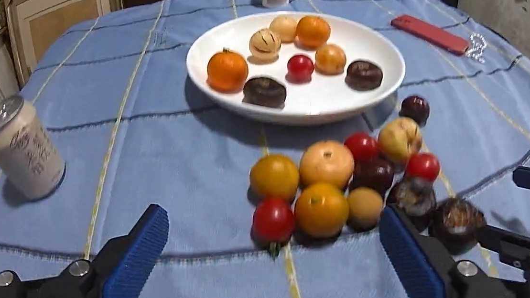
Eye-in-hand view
how far away is the can from the camera in this shot
Options: 98 mm | 200 mm
200 mm
Estimate the small orange fruit at [313, 30]'s real width, not how big it looks in the image.
Options: 72 mm | 46 mm
46 mm
Which one's nearer, the small orange fruit at [313, 30] or the red phone?
Options: the red phone | the small orange fruit
the small orange fruit
If I drew a straight line from the red phone at [414, 26] to the small orange fruit at [313, 30], how long would it be?
Options: 235 mm | 373 mm
235 mm
Give me the depth of the pale fruit at [326, 161].
Options: 396 mm | 65 mm | 119 mm | 217 mm
217 mm
